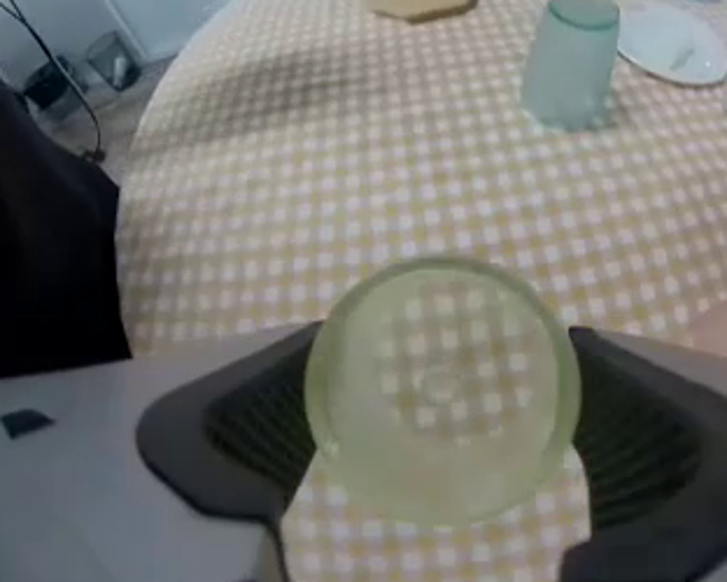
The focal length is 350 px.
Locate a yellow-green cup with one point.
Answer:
(441, 378)

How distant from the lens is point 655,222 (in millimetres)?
199

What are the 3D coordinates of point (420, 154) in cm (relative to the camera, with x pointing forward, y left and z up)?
(26.2, -4.3, 10.6)

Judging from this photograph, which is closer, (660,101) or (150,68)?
(660,101)

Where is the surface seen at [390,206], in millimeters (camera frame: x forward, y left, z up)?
(259, -19, 62)

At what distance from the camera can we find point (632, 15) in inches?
9.07

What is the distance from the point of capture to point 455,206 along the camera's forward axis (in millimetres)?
245

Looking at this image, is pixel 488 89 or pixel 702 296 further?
pixel 488 89

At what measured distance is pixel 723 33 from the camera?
0.648ft

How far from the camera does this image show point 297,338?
9.6 centimetres

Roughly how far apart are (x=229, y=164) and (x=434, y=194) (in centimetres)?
19.0

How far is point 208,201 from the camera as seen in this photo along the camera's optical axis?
0.303 m

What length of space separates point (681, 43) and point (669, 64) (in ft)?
0.170

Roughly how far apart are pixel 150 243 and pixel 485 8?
426 mm

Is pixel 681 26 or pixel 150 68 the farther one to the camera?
pixel 150 68

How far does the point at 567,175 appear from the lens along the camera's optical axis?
8.89 inches

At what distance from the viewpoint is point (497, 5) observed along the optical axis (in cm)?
28.9

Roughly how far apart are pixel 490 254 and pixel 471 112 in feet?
0.427
